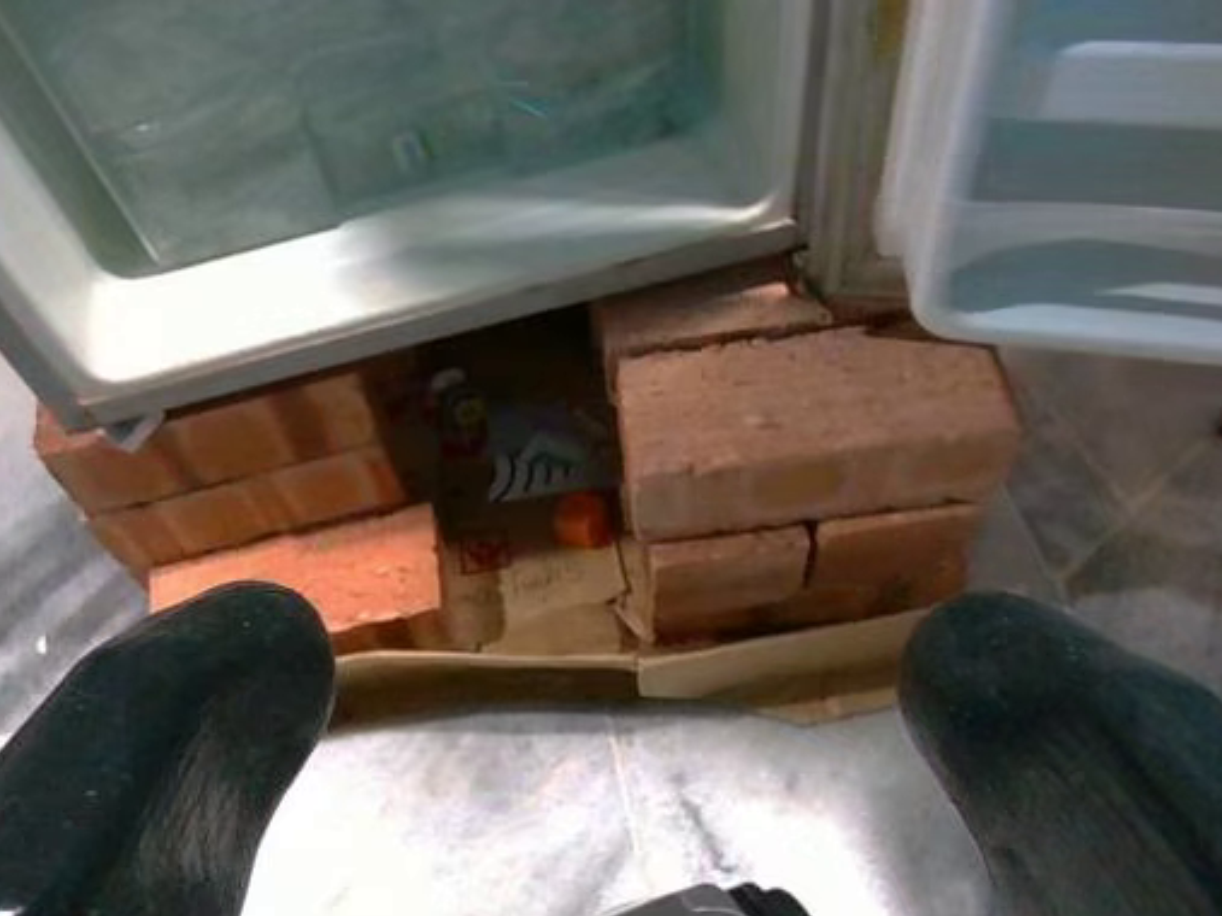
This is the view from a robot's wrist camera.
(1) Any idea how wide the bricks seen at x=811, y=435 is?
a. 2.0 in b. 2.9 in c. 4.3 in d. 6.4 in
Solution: c
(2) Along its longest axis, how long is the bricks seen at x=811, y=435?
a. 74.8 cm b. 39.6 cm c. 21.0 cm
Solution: c
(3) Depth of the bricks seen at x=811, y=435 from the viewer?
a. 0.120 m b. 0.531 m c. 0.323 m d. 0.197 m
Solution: b
